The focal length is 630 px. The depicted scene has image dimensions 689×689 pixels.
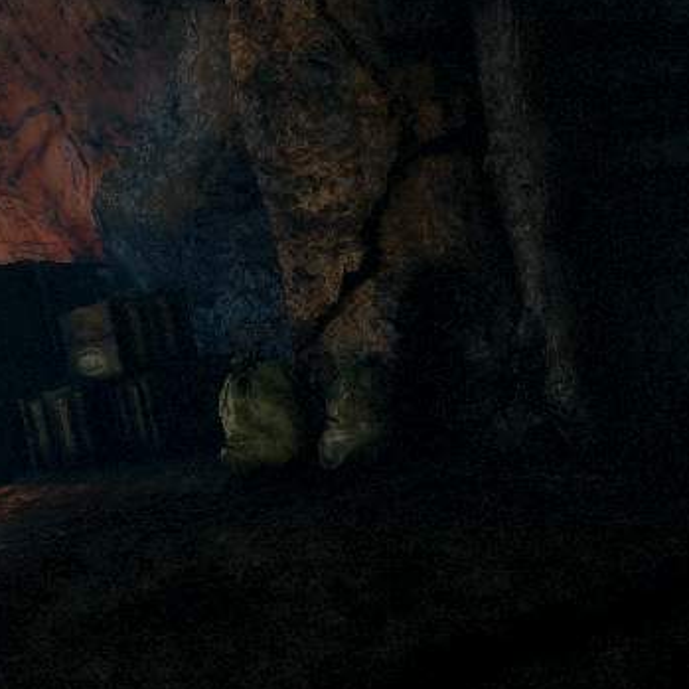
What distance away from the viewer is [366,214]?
3.29 meters

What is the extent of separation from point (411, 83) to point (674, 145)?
1.63 metres

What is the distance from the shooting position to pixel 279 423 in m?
3.46

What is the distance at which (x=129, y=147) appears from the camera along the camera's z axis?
24.0ft

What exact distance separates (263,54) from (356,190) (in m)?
0.99

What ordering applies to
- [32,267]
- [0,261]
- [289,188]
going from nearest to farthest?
1. [289,188]
2. [32,267]
3. [0,261]

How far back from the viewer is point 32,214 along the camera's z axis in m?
8.23

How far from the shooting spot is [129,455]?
16.6 feet

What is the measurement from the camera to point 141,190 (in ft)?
22.6

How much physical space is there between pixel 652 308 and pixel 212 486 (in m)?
2.84

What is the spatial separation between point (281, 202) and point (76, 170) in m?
5.27

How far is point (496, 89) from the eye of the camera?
2.91 meters

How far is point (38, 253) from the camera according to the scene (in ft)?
28.8

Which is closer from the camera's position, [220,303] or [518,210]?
[518,210]

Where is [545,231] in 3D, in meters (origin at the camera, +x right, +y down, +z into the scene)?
(0.91, -0.51, 2.88)

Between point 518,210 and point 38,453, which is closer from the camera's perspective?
point 518,210

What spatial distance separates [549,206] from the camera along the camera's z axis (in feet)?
9.27

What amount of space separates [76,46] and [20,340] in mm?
3545

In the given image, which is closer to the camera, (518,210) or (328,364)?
(518,210)

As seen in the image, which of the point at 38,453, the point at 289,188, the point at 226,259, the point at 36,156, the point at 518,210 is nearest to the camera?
the point at 518,210

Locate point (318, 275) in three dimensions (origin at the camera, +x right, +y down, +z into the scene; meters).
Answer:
(-0.15, -0.40, 3.61)

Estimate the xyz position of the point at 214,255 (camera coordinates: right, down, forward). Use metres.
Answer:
(-1.41, -0.97, 6.78)

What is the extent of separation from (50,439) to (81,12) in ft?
14.6
